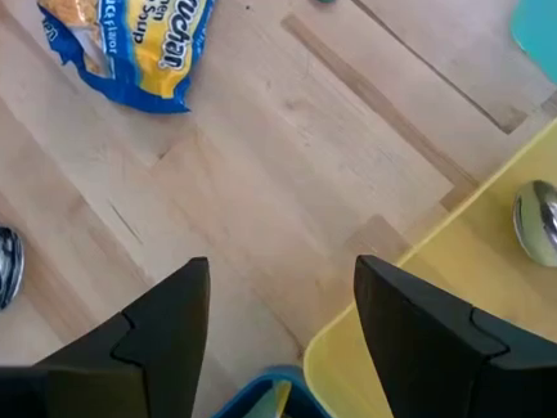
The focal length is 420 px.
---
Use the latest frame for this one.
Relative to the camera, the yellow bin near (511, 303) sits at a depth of 0.25 m.
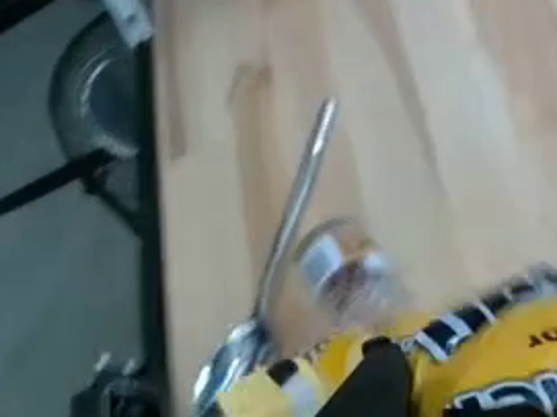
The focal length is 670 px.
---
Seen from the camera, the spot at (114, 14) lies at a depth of 0.56 m.
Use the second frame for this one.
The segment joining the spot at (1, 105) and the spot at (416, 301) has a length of 2.21 m.
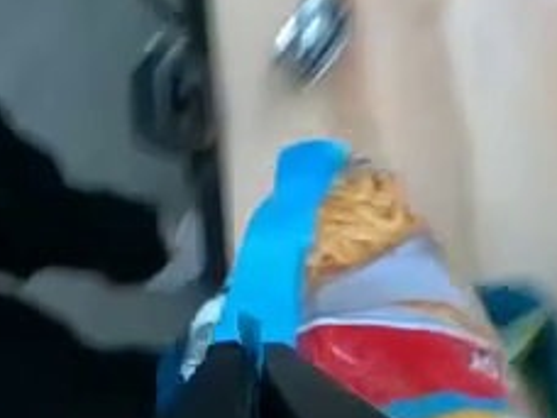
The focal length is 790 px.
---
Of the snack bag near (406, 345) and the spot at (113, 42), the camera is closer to the snack bag near (406, 345).
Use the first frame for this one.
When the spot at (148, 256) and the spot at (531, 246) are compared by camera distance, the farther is the spot at (148, 256).
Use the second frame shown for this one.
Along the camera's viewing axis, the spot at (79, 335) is 1.66 m out.
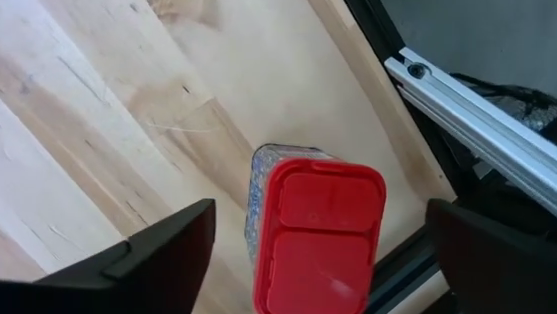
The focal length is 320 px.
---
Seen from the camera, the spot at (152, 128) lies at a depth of 0.19 m.
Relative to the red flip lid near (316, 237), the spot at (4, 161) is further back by 0.05 m.
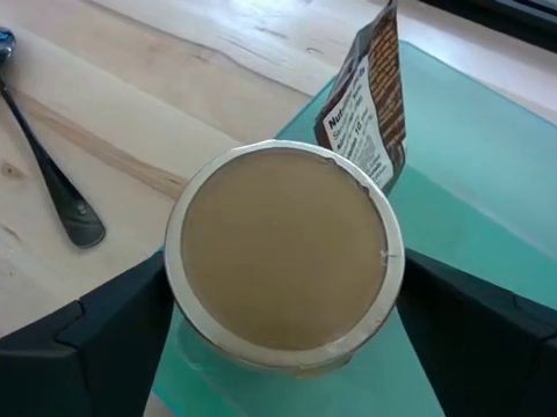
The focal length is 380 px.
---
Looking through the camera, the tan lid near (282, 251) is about 0.09 m away.
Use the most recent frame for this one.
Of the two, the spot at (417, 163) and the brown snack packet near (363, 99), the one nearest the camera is the brown snack packet near (363, 99).
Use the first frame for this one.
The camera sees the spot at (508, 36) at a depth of 0.27 m.
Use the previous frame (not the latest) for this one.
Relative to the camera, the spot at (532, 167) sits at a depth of 0.15 m.
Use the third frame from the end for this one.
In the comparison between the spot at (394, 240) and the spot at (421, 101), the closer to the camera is the spot at (394, 240).
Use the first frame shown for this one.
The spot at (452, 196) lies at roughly 0.26 m from the camera.
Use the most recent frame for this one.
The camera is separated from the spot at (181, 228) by 0.09 m.
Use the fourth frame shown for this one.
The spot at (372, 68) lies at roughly 0.20 m from the camera.
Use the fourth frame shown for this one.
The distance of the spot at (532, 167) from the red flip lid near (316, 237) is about 0.11 m.
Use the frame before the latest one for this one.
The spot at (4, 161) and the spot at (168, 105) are 0.09 m apart.
